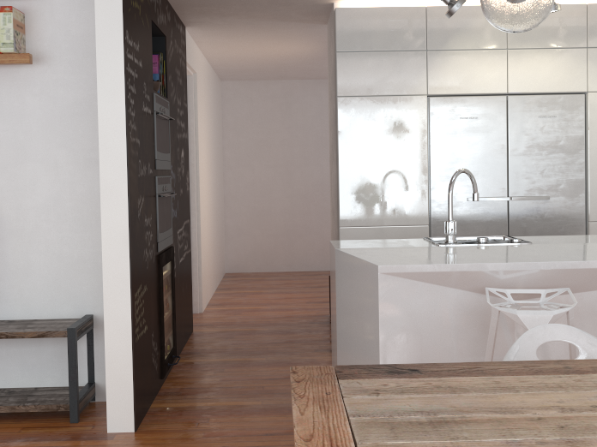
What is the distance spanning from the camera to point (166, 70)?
202 inches

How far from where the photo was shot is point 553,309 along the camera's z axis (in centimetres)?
321

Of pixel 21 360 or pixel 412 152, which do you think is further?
pixel 412 152

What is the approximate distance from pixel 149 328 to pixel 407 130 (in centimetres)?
226

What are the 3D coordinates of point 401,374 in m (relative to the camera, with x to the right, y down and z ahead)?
(0.28, 0.42, 2.12)

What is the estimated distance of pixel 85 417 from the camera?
13.6 ft

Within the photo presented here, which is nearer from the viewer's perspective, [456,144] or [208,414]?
[208,414]

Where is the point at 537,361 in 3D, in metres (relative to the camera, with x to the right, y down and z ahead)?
(0.70, 0.40, 2.23)

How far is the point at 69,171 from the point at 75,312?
807 millimetres

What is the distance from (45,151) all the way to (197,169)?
280cm

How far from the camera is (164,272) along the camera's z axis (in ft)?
15.8

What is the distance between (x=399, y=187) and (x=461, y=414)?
144 inches

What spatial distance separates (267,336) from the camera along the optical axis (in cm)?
609

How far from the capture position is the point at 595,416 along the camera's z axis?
5.69 feet

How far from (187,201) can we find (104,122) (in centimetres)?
234

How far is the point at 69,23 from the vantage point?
427 centimetres

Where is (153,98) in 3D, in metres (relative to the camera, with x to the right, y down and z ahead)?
(-0.87, -0.75, 4.56)

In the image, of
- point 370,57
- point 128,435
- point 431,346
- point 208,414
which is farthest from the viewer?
point 370,57

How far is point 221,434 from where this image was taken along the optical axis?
150 inches

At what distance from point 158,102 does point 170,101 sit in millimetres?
568

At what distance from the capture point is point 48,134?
14.1 ft

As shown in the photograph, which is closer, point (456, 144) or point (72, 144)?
point (72, 144)

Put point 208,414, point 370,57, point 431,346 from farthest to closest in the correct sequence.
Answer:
point 370,57 → point 208,414 → point 431,346
